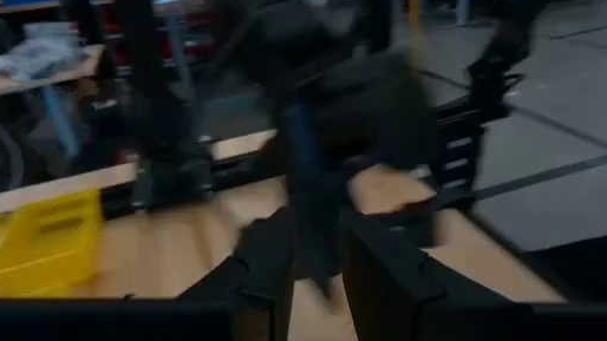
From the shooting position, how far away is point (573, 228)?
167.6 centimetres

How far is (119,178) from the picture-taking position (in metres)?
0.68

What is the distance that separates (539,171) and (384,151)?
217.7 centimetres

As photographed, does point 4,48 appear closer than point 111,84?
Yes

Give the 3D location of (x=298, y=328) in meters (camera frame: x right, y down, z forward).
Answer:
(-0.006, 0.159, 0.386)

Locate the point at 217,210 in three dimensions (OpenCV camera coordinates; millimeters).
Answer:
(-129, 60, 572)

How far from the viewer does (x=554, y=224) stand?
5.603 feet

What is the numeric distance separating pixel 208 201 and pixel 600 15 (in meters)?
5.93

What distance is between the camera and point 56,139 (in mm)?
2774

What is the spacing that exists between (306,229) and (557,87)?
3418mm

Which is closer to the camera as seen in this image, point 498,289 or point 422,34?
point 498,289

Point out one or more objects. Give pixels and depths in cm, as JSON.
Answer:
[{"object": "dark pen", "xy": [307, 202], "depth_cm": 29.1}]

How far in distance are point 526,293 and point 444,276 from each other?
15.87 inches

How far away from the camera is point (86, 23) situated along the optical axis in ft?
10.73

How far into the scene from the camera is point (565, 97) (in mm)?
2832

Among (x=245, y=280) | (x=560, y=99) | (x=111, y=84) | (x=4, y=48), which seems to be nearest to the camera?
(x=245, y=280)

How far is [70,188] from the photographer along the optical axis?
0.67 m

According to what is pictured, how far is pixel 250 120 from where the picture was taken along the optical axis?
2643mm
